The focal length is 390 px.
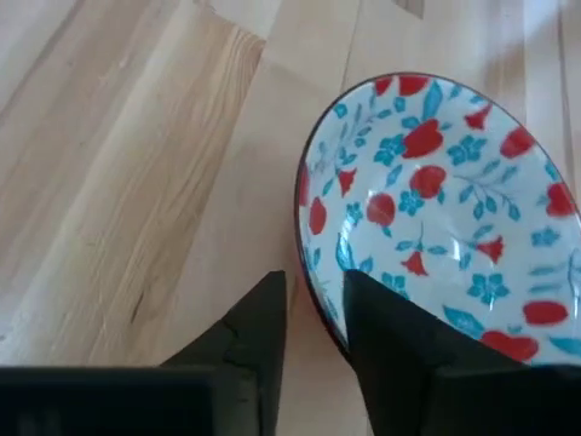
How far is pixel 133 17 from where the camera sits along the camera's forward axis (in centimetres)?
16.7

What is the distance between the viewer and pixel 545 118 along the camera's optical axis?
0.894ft

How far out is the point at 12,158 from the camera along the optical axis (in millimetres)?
131

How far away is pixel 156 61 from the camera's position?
0.542ft

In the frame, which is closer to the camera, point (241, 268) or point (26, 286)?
point (26, 286)

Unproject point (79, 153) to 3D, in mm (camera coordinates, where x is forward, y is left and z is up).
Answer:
(141, 77, 24)

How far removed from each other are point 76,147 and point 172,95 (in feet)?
0.145

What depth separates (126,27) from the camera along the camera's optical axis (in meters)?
0.165

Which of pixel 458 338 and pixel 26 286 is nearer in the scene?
pixel 458 338

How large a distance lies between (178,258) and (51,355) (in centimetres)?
5.0

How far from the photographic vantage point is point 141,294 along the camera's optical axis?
5.29 inches

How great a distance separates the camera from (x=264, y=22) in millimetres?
197

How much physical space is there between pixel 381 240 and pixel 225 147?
0.078 metres

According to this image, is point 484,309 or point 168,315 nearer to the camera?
point 168,315

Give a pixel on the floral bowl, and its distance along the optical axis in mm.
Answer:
(443, 224), 175 mm

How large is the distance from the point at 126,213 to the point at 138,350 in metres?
0.048

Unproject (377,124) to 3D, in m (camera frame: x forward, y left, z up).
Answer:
(0.150, -0.033, 0.036)

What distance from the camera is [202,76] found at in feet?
0.565
